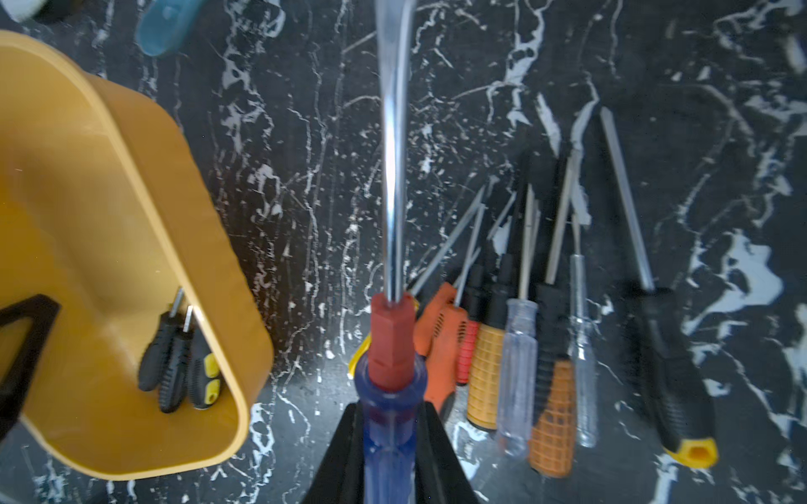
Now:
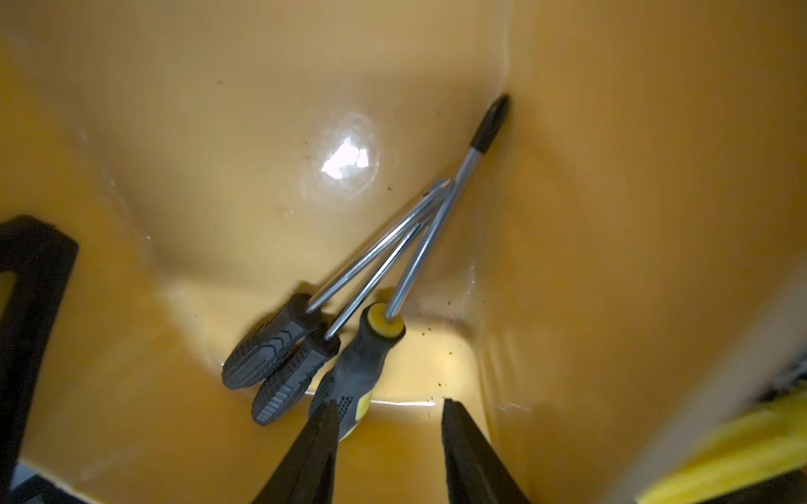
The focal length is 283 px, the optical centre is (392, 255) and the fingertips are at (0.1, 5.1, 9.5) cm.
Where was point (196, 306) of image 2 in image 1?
[120, 333]
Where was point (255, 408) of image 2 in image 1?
[159, 397]
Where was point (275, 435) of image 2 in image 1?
[177, 421]
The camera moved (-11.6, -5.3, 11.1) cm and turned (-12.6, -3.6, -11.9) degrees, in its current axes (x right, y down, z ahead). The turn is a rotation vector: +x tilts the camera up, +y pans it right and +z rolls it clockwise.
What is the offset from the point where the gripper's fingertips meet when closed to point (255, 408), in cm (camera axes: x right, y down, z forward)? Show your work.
Match in image 1: (159, 397)
Lens distortion: small
With the camera's turn undone = (159, 397) rotated by (12.6, 3.6, 11.9) degrees = (185, 279)
Shift in y = 279 - 408 = -129 px
Pixels from centre = 279 - 255 = 24 px
Depth = (focal length · move down - pixels from centre · move ahead) / shift = (283 · (-5.3) - 24 · 11.1) / (-129) = (-1499.9 - 266.4) / (-129) = -1766.3 / (-129) = 13.7 cm
Right of the camera ≈ -6.6 cm
Down from the camera ≈ 6.9 cm
Offset = (right, down, depth) - fingertips = (-6.6, 6.9, 13.7) - (0.1, 5.1, 9.5) = (-6.7, 1.8, 4.2) cm
Between the fingers? no
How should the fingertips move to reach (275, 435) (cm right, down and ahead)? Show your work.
Match in image 1: (177, 421)
Lens distortion: small
With the camera's turn undone = (177, 421) rotated by (12.6, 3.6, 11.9) degrees = (199, 302)
Shift in y = 302 - 435 = -133 px
Pixels from centre = 302 - 255 = 47 px
Depth = (focal length · move down - pixels from centre · move ahead) / shift = (283 · (-5.3) - 47 · 11.1) / (-133) = (-1499.9 - 521.7) / (-133) = -2021.6 / (-133) = 15.2 cm
Right of the camera ≈ -6.3 cm
Down from the camera ≈ 9.0 cm
Offset = (right, down, depth) - fingertips = (-6.3, 9.0, 15.2) - (0.1, 5.1, 9.5) = (-6.4, 3.9, 5.7) cm
Between the fingers? no
